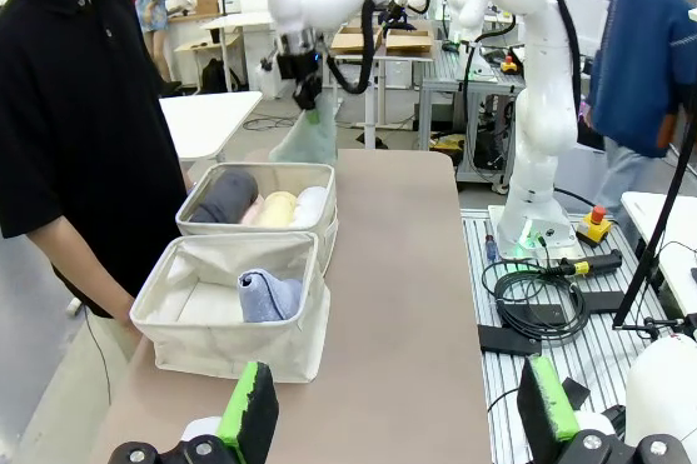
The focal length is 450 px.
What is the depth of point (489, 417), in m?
0.781
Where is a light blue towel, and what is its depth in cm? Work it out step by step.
Position in the image: (269, 299)
Endpoints: (269, 273), (269, 320)
Span in pixels = 320 − 273 = 47 px
Real span ≈ 6.6 cm
Distance from the camera = focal length × real span ÷ span in pixels = 450 × 6.6 ÷ 47 = 63.2 cm
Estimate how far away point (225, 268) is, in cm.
78.2
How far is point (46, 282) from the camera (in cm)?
192.7
